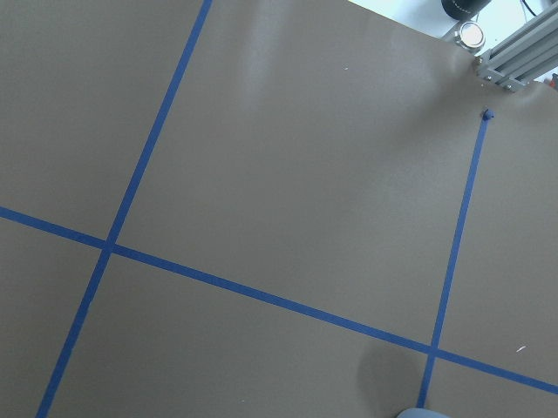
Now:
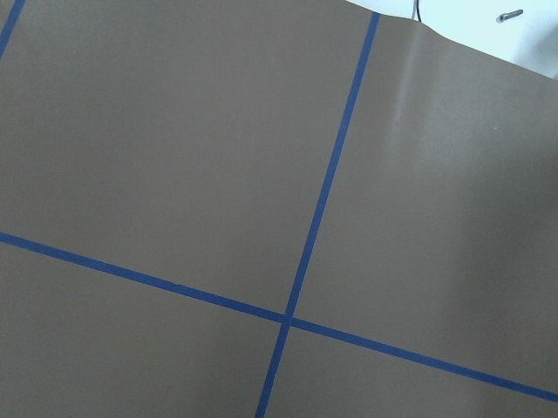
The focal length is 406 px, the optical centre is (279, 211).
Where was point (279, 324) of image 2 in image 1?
[99, 250]
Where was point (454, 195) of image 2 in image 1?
[298, 130]
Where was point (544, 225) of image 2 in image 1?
[391, 165]
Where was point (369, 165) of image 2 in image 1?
[209, 96]
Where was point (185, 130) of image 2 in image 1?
[12, 48]
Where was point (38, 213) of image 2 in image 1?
out of view
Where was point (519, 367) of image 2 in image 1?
[360, 305]
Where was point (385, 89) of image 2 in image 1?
[231, 23]
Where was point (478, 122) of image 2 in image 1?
[326, 61]
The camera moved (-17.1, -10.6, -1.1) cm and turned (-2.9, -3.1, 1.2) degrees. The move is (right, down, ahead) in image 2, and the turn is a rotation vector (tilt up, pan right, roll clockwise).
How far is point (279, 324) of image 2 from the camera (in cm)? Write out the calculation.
In image 1: (99, 250)
Lens distortion: small
Corrected for the turn = (99, 250) rotated by (2.9, 3.1, -1.2) degrees = (126, 232)
Disparity in x = 126 - 279 = -153 px
Pixels from centre = 126 - 279 = -153 px
Depth = (focal length * move right - pixels from centre * move ahead) / disparity = (406 * (-17.1) - (-153) * (-1.1)) / (-153) = (-6942.6 - 168.3) / (-153) = -7110.9 / (-153) = 46.5 cm
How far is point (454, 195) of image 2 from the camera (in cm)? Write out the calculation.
In image 1: (298, 130)
Lens distortion: small
Corrected for the turn = (298, 130) rotated by (2.9, 3.1, -1.2) degrees = (318, 107)
Disparity in x = 318 - 454 = -136 px
Pixels from centre = 318 - 279 = 39 px
Depth = (focal length * move right - pixels from centre * move ahead) / disparity = (406 * (-17.1) - 39 * (-1.1)) / (-136) = (-6942.6 - (-42.9)) / (-136) = -6899.7 / (-136) = 50.7 cm
